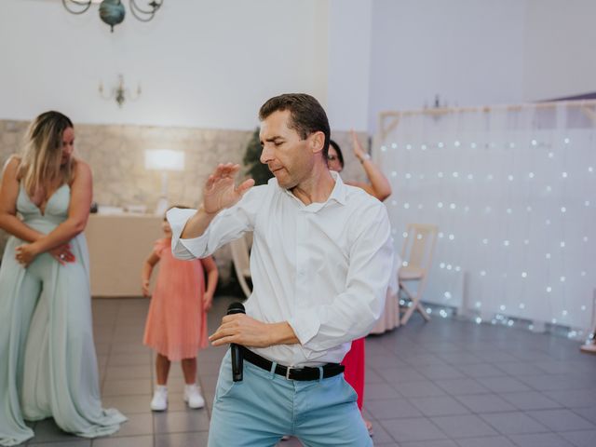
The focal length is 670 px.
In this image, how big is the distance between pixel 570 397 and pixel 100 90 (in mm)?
6151

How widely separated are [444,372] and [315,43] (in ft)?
16.3

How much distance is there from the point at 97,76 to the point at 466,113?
4367mm

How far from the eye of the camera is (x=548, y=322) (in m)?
6.75

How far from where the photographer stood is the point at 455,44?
9328mm

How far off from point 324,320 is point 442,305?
19.7 ft

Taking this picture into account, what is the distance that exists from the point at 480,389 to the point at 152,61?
18.4 ft

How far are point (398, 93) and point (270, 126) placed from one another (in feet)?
24.6

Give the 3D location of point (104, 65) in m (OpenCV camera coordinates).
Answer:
(-2.34, -1.91, 8.12)

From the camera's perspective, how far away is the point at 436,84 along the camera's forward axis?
927 cm

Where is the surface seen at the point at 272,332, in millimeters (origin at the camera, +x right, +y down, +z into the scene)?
(-71, 303, 1858)

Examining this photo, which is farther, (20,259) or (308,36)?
(308,36)

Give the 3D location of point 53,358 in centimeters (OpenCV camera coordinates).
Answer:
(-133, 73, 366)

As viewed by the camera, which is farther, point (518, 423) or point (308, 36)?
point (308, 36)

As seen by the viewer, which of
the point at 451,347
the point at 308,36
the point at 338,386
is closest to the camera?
the point at 338,386

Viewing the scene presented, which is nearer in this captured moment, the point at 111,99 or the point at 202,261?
the point at 202,261

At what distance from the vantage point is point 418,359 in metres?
5.65

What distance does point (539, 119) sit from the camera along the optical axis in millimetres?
6789

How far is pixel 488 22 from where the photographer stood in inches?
371

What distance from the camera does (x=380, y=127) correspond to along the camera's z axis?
305 inches

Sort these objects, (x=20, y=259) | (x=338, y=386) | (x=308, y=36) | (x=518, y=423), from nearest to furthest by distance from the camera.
(x=338, y=386)
(x=20, y=259)
(x=518, y=423)
(x=308, y=36)

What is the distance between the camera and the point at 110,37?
26.6 feet

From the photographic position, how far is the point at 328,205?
2.02m
